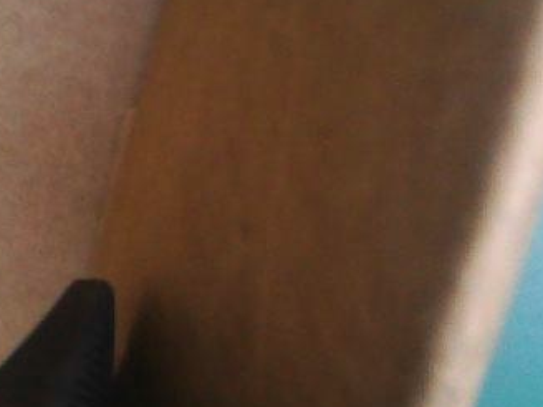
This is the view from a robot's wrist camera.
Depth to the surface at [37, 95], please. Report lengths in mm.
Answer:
approximately 147 mm
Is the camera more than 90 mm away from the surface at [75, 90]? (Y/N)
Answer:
Y
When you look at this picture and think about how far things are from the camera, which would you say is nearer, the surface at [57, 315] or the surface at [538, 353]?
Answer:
the surface at [57, 315]
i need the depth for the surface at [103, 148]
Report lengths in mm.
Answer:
approximately 151 mm
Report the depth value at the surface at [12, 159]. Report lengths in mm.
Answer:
approximately 151 mm
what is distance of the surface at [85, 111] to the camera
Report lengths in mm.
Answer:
approximately 149 mm
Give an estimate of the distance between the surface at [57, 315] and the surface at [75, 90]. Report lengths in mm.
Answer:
approximately 57 mm
